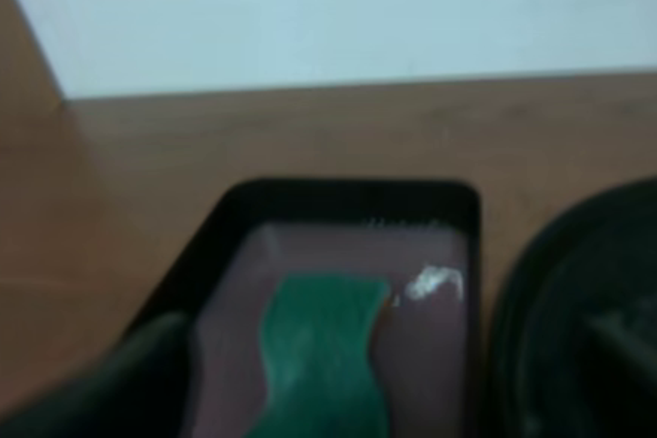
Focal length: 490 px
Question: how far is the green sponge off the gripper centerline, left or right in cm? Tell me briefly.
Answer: Just about 2.7 cm to the left.

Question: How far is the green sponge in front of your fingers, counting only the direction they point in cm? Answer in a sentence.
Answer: That'd be 8.4 cm.

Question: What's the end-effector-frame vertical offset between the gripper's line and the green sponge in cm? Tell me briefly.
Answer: 12.1 cm down.

